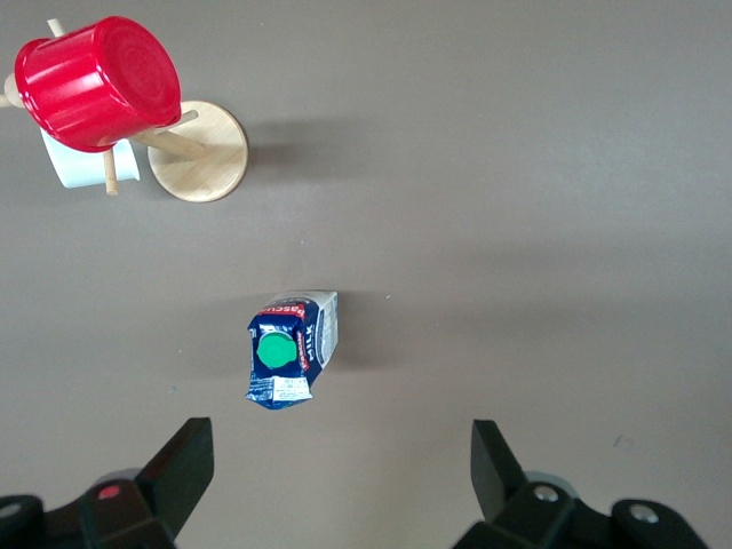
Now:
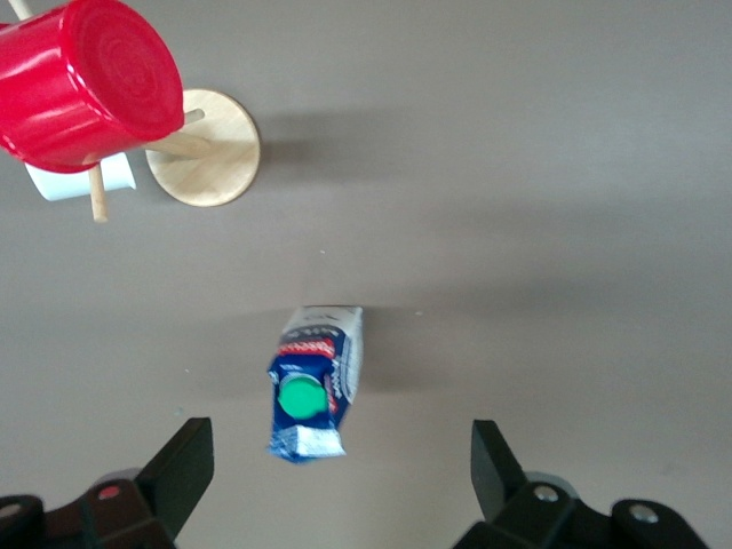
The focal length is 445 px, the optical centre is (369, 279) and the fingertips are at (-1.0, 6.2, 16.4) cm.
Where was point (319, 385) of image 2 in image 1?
[291, 340]
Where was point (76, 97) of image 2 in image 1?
[101, 89]
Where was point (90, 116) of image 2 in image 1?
[111, 103]
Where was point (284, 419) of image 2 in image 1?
[261, 369]
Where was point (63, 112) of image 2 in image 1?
[90, 101]
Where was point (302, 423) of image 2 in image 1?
[277, 374]
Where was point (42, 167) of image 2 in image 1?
[70, 146]
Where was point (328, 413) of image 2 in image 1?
[300, 364]
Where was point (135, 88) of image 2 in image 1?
[145, 85]
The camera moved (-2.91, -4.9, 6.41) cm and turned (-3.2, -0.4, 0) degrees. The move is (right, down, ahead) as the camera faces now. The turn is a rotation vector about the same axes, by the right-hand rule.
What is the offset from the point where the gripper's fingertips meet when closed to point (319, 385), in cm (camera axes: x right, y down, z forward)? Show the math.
Same point in image 1: (291, 340)
Lens distortion: small
Corrected for the turn = (291, 340) rotated by (3.2, 0.4, 0) degrees = (295, 315)
Parallax in y = 315 - 385 = -70 px
Pixels from centre = 315 - 279 = 36 px
Depth = (focal length * move down - pixels from centre * move ahead) / parallax = (445 * (-4.9) - 36 * 6.41) / (-70) = (-2180.5 - 230.76) / (-70) = -2411.26 / (-70) = 34.4 cm
Right of the camera = (x - centre x) * depth / focal length = (319 - 369) * 34.4 / 445 = -3.9 cm
Down from the camera = (y - centre y) * depth / focal length = (385 - 279) * 34.4 / 445 = 8.2 cm
From the fingertips = (right, down, depth) - fingertips = (-3.9, 8.2, 34.4) - (-1.0, 6.2, 16.4) = (-2.9, 2.0, 18.0) cm
Between the fingers? no
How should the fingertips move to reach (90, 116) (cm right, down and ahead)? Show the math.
Same point in image 1: (111, 103)
Lens distortion: small
Corrected for the turn = (111, 103) rotated by (3.2, 0.4, 0) degrees = (109, 74)
Parallax in y = 74 - 116 = -42 px
Pixels from centre = 74 - 279 = -205 px
Depth = (focal length * move down - pixels from centre * move ahead) / parallax = (445 * (-4.9) - (-205) * 6.41) / (-42) = (-2180.5 - (-1314.05)) / (-42) = -866.45 / (-42) = 20.6 cm
Right of the camera ≈ -13.0 cm
Down from the camera ≈ -7.7 cm
From the fingertips = (right, down, depth) - fingertips = (-13.0, -7.7, 20.6) - (-1.0, 6.2, 16.4) = (-12.0, -13.9, 4.2) cm
Between the fingers? no
